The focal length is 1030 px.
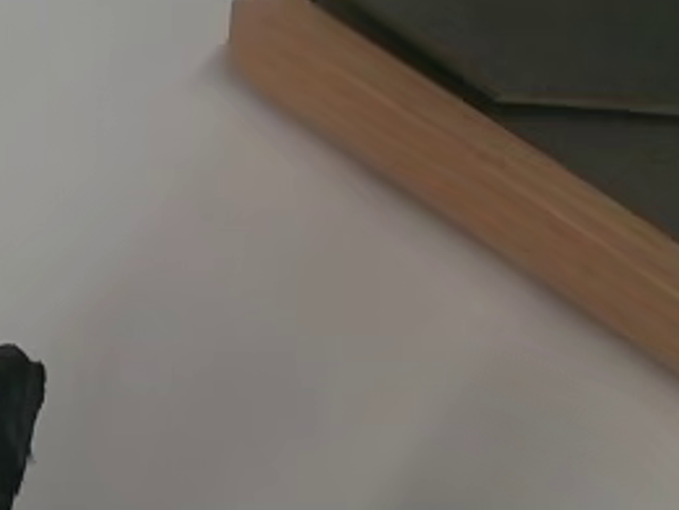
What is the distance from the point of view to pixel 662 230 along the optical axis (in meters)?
0.181

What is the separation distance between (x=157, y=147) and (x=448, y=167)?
0.186ft

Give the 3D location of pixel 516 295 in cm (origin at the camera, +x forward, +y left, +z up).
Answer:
(19.6, -3.3, -0.8)

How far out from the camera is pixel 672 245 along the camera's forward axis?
7.08 inches

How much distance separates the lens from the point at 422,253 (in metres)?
0.197

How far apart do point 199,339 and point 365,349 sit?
3.0cm

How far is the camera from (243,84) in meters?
0.208

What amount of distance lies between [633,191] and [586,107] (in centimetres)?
1.8

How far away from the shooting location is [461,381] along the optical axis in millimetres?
187

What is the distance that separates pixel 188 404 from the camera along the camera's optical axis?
178mm

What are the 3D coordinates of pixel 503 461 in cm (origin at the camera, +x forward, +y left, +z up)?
(18.2, -2.9, -3.7)

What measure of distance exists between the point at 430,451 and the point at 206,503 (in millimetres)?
40

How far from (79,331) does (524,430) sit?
0.268ft

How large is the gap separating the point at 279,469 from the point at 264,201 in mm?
52

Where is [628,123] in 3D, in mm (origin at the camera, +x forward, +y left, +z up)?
(189, -52, 24)

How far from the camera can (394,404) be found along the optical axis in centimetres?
18.3

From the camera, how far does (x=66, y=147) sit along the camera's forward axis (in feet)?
0.649

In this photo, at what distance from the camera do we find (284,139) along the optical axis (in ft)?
0.669
